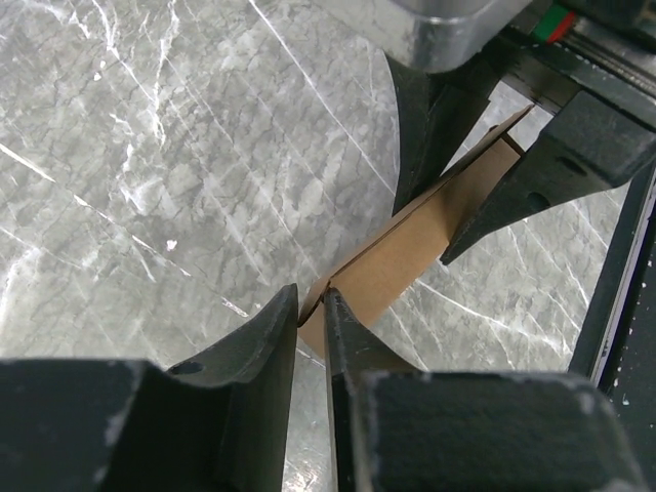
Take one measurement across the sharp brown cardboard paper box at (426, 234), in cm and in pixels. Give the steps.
Actual size ≈ 2.6 cm
Opposite edges: (404, 208), (442, 252)
Size in the image = √((442 − 404)² + (252 − 208)²) = 58 px
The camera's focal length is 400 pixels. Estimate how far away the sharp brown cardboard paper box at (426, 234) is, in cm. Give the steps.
Distance from the camera = focal length × actual size ÷ size in the image = 400 × 2.6 ÷ 58 = 17.9 cm
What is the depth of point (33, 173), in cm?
22.6
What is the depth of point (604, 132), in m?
0.086
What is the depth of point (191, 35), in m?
0.277
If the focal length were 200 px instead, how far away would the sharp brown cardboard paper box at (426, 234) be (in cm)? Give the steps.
Distance from the camera = focal length × actual size ÷ size in the image = 200 × 2.6 ÷ 58 = 9.0 cm
